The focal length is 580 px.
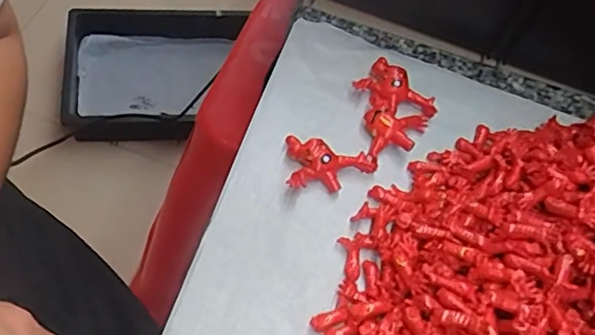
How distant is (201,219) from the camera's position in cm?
67.6

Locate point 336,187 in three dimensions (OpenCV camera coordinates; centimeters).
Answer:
(1.9, 1.0, 32.3)

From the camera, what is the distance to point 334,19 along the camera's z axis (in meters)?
0.397

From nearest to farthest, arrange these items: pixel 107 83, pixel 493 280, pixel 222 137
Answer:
1. pixel 493 280
2. pixel 222 137
3. pixel 107 83

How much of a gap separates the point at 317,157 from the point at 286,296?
76mm

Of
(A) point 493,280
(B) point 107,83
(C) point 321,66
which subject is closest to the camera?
(A) point 493,280

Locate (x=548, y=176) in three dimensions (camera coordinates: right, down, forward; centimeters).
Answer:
(12.0, 0.3, 31.1)

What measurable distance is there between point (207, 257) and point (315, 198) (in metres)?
0.070

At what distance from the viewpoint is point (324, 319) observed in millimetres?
280

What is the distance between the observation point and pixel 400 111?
0.364m

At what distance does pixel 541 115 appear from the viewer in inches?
14.95

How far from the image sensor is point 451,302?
27.9 centimetres

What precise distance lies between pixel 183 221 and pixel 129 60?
692mm

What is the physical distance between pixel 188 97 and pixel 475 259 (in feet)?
3.435

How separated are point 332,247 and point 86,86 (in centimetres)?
103.3

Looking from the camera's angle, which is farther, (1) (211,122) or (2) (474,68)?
(1) (211,122)

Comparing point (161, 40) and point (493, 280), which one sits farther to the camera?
point (161, 40)

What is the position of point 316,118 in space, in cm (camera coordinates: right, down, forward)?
(1.0, -2.9, 34.8)

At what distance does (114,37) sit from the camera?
4.118ft

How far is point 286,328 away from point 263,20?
54.3 cm

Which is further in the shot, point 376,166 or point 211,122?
point 211,122

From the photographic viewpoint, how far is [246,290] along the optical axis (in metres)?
0.281

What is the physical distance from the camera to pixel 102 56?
123.9cm
